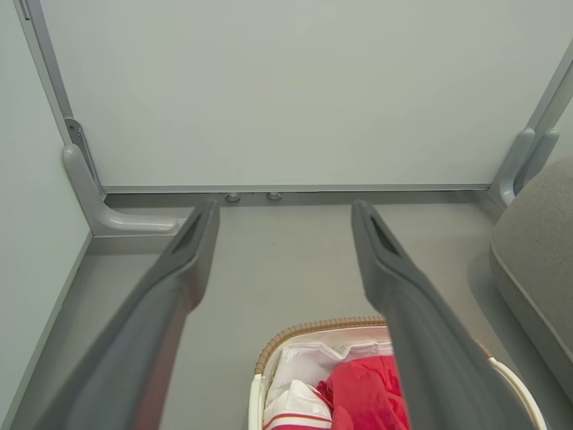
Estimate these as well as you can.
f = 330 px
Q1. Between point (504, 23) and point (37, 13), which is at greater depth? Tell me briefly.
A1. Looks like point (504, 23).

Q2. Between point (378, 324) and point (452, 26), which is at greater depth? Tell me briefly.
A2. Looks like point (452, 26).

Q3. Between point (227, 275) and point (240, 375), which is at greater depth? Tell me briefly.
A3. Looks like point (227, 275).

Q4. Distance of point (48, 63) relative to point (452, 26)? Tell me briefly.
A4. ~70 centimeters

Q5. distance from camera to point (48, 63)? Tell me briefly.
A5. 50 centimeters from the camera.

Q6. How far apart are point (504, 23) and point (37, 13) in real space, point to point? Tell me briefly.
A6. approx 80 centimeters

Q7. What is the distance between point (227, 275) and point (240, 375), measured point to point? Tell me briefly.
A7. Looks like 19 centimeters.

